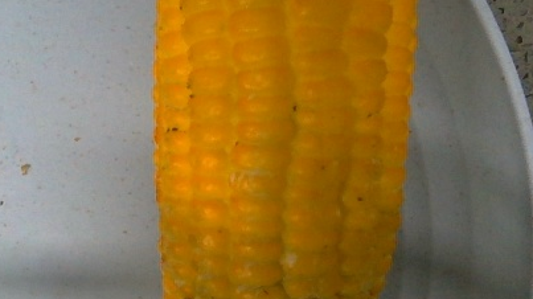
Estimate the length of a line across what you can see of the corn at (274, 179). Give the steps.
Actual size ≈ 4.1 cm
Endpoints: (156, 179), (402, 179)
Size in pixels = 402 - 156 = 246 px
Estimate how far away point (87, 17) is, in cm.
12.5
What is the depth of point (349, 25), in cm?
7.6
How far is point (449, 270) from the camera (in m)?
0.126
